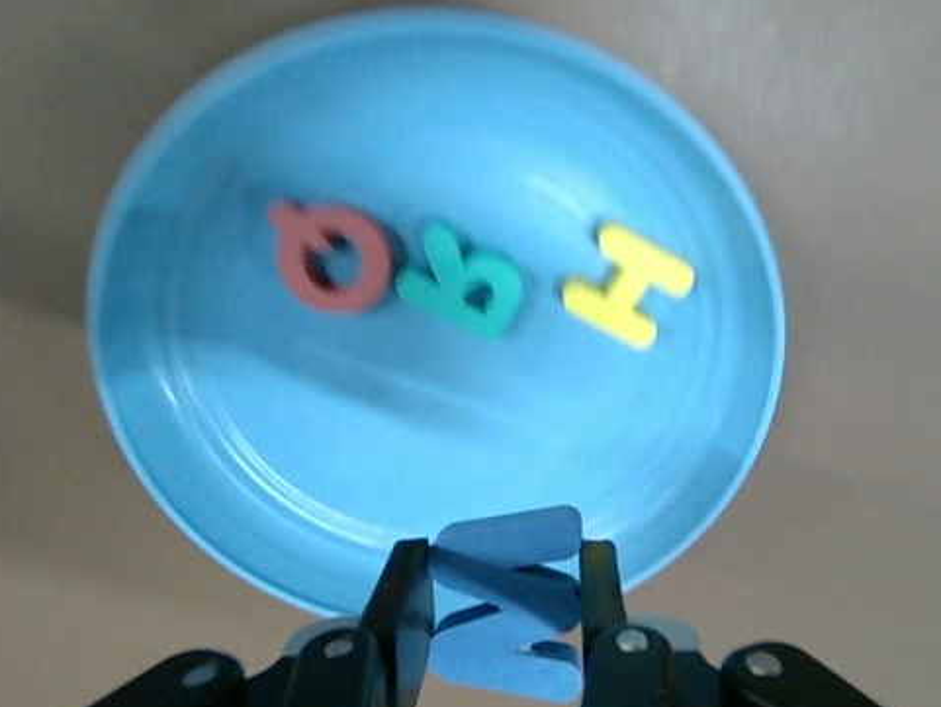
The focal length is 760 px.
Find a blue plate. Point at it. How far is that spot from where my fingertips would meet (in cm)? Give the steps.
Where the fingertips would meet: pixel (504, 576), depth ≈ 16.4 cm
Blue plate: pixel (304, 433), depth ≈ 24.4 cm
Forward = object depth - fingertip depth = 24.4 - 16.4 = 8.0 cm
Right of the fingertips ≈ -7.0 cm
Down from the fingertips ≈ -1.7 cm
Distance = sqrt(forward^2 + right^2 + down^2) = sqrt(8.0^2 + (-7.0)^2 + (-1.7)^2) = 10.8 cm
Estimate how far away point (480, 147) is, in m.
0.21
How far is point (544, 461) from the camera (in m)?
0.25
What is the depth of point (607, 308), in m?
0.23
